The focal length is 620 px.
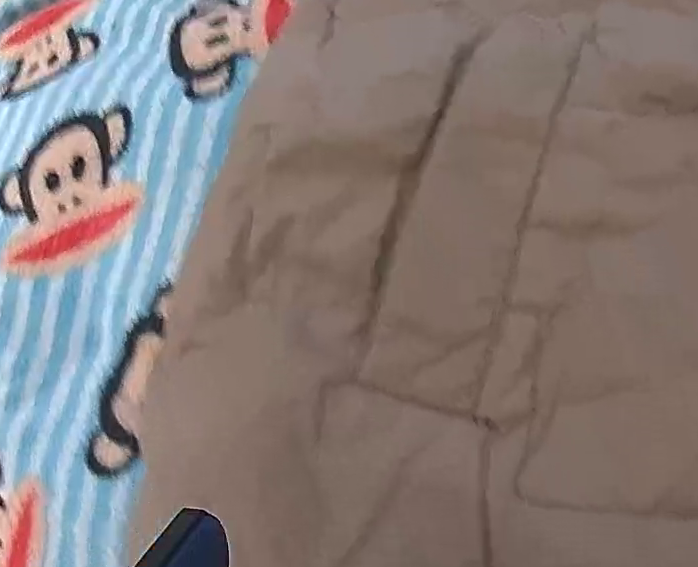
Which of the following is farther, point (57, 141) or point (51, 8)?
point (51, 8)

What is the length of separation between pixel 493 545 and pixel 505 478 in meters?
0.019

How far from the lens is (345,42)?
226 millimetres

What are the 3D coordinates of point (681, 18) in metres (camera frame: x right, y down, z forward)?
(0.124, -0.109, 0.201)

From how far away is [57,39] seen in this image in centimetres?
30.2

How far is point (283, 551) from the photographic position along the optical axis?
0.528 ft

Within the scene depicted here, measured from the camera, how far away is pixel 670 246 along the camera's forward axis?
0.552ft

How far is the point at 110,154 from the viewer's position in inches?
10.40

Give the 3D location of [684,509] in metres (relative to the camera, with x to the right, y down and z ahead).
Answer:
(0.090, 0.062, 0.141)

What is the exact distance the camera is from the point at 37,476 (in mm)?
217

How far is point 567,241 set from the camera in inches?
7.02

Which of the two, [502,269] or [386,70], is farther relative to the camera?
[386,70]

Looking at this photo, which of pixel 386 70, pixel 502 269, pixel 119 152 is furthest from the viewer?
pixel 119 152

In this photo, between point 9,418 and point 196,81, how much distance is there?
165mm

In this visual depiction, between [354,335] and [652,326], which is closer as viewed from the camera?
[652,326]

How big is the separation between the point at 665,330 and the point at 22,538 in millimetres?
248

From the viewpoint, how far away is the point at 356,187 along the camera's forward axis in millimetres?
199

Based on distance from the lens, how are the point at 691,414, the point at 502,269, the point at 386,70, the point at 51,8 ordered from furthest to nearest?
the point at 51,8 > the point at 386,70 > the point at 502,269 > the point at 691,414

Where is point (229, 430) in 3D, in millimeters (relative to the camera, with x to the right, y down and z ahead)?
(-36, 42, 177)

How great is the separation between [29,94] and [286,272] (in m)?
0.206

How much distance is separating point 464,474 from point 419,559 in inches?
1.07

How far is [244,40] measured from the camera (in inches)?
10.55

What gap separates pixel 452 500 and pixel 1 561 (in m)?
0.192
